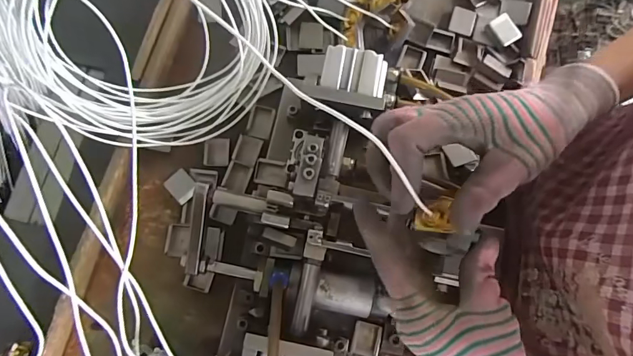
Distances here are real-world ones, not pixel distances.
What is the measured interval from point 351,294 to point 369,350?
0.233ft

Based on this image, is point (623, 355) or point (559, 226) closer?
point (623, 355)

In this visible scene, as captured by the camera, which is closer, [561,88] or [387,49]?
[561,88]

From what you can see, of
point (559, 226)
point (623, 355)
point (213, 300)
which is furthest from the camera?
point (213, 300)

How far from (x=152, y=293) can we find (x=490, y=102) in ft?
1.168

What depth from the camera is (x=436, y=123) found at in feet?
0.842

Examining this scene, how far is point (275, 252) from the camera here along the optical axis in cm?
40.6

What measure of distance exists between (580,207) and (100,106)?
1.343 ft

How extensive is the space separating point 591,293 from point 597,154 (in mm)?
137

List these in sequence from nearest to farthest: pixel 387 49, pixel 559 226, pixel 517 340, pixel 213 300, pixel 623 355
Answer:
pixel 623 355 → pixel 517 340 → pixel 559 226 → pixel 213 300 → pixel 387 49

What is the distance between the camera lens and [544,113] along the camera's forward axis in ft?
0.880

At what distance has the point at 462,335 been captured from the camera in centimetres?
25.5

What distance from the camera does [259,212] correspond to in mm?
369

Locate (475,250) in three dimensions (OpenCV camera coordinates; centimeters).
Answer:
(10.7, 4.8, 27.8)

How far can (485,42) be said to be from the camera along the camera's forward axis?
0.466 metres

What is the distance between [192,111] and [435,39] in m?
0.281

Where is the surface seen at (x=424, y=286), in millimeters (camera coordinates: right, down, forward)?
(70, 70, 267)

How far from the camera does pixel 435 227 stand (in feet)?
0.924

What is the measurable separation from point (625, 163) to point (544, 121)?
0.174 ft

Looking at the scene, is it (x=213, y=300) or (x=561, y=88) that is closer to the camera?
(x=561, y=88)

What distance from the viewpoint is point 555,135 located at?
0.266 metres

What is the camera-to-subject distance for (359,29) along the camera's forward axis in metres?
0.446

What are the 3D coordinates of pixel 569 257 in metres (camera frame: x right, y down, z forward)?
(0.160, 0.050, 0.261)
